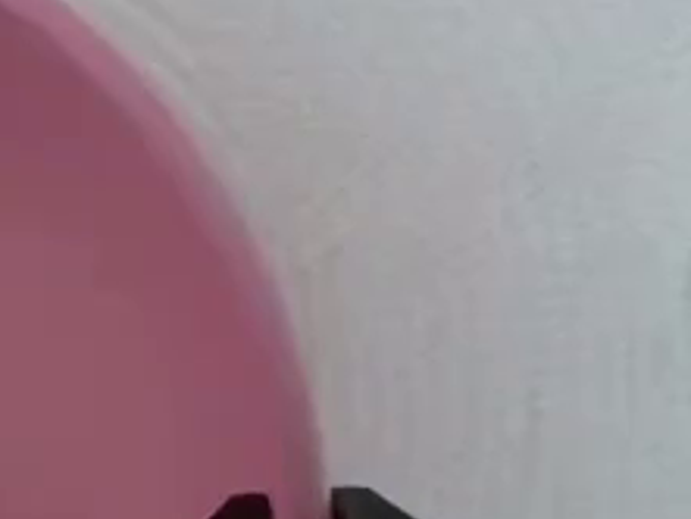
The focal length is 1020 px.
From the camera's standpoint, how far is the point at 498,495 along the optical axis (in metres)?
0.172

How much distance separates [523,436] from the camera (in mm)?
173

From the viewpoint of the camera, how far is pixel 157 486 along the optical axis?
0.486 feet

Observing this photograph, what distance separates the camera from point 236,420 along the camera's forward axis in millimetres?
151

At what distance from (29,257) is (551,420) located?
90 mm

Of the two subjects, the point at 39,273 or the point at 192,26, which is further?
the point at 192,26

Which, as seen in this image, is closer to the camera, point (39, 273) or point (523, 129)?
point (39, 273)

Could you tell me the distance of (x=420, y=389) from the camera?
0.570 feet

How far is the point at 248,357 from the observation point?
157 millimetres

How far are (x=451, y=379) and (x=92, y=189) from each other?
0.068 meters

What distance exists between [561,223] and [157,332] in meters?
0.071

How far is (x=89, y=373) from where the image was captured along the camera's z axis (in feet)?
0.490

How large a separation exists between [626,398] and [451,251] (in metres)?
0.038

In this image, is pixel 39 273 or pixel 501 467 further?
pixel 501 467

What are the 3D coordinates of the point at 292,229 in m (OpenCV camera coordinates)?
(-0.010, -0.005, 0.175)

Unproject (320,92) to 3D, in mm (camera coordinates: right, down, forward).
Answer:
(-5, -28, 178)

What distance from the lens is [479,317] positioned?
0.175 m

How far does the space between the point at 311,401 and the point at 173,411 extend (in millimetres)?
30

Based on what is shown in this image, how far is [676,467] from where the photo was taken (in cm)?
17.3

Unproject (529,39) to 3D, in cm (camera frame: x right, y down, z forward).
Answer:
(3.0, -3.6, 17.8)

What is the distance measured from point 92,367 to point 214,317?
20 millimetres
